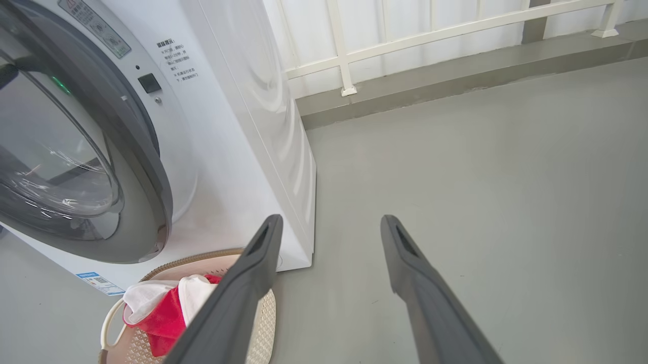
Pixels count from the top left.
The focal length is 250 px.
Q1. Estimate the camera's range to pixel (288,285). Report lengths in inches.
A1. 22.5

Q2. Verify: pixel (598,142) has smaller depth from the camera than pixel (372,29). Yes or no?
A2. Yes.

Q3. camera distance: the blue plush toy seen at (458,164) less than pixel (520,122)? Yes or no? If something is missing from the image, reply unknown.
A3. unknown

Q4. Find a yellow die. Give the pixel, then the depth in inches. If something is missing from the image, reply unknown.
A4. unknown

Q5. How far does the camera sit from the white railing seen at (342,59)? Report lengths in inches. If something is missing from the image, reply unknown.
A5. 43.1

